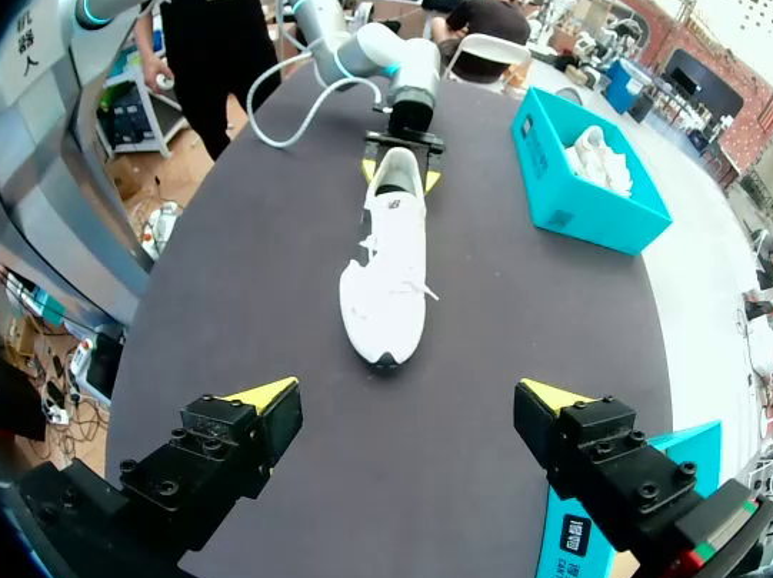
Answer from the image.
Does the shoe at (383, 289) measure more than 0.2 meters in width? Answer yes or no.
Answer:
No
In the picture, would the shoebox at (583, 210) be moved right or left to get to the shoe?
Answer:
left
